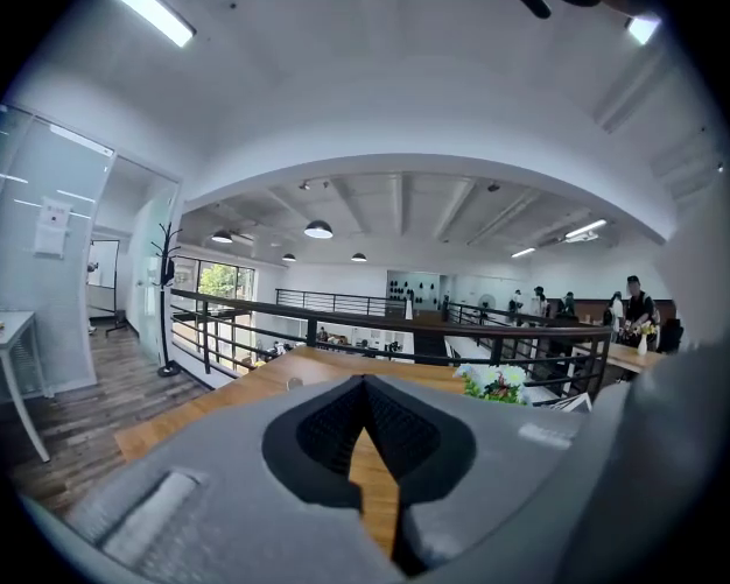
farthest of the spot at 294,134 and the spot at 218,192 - The spot at 218,192.
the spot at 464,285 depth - 7.32 meters.
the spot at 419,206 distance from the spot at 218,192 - 4.98 meters.
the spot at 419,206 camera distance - 4.93 meters.
